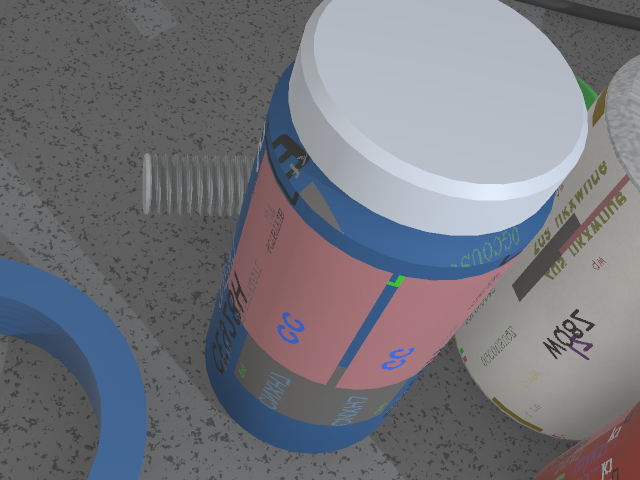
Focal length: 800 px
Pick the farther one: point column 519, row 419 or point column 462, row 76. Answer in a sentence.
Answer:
Comparing point column 519, row 419 with point column 462, row 76, the object at greater depth is point column 519, row 419.
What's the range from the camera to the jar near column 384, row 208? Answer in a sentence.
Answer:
The jar near column 384, row 208 appears at a camera distance of 143 mm.
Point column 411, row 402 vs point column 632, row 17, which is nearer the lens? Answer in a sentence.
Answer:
Depth-wise, of point column 411, row 402 and point column 632, row 17, the nearer is point column 411, row 402.
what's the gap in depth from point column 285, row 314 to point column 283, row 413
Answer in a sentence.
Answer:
The difference in camera distance, point column 283, row 413 minus point column 285, row 314, is 35 mm.
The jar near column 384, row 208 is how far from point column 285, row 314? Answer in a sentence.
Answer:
From point column 285, row 314 to the jar near column 384, row 208 it is 47 mm.
